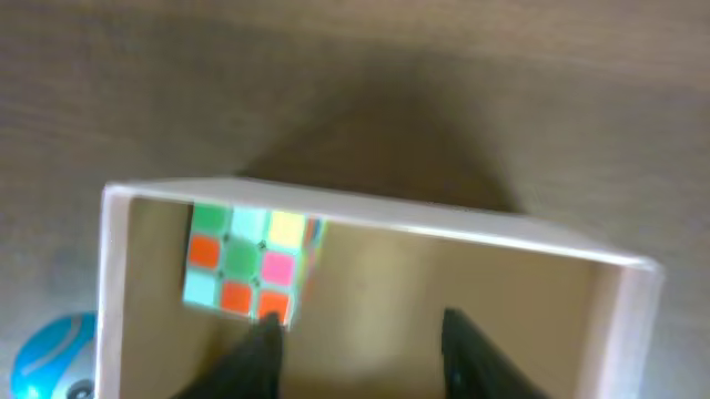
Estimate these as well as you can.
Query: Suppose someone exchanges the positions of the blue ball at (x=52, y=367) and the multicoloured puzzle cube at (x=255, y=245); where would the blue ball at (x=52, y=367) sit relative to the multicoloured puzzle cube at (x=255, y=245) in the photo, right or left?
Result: right
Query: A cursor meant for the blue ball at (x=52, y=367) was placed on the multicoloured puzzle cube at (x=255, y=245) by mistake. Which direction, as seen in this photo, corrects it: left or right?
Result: left
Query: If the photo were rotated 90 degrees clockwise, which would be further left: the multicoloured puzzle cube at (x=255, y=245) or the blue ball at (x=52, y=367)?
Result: the blue ball
